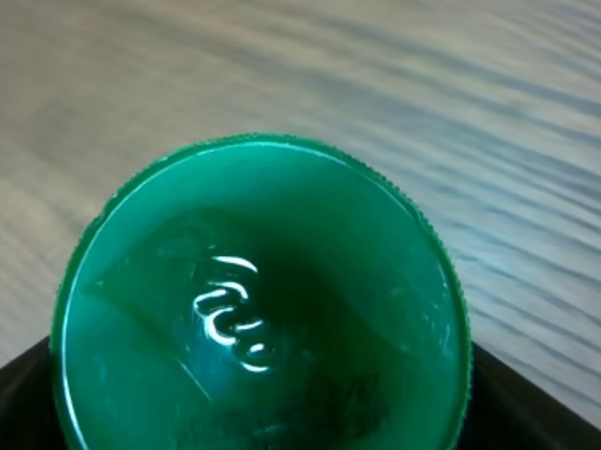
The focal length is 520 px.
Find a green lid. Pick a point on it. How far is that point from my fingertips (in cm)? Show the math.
Where the fingertips would meet: pixel (265, 364), depth ≈ 9.5 cm
Green lid: pixel (261, 333), depth ≈ 8.0 cm
Forward = object depth - fingertip depth = 8.0 - 9.5 = -1.5 cm
Right of the fingertips ≈ 0.0 cm
Down from the fingertips ≈ -1.0 cm
Distance = √(forward² + right² + down²) = √((-1.5)² + 0.0² + (-1.0)²) = 1.8 cm
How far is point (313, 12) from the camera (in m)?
0.182
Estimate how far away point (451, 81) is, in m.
0.171
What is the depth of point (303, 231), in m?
0.082
